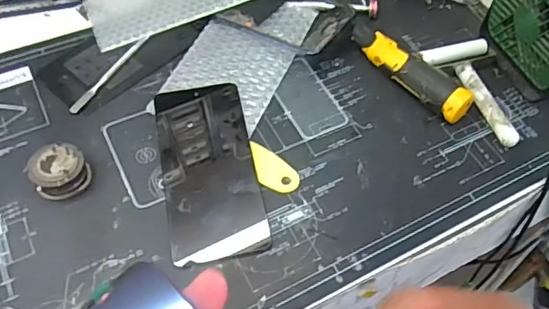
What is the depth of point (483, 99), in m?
0.470
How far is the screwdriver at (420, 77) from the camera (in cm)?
48.8
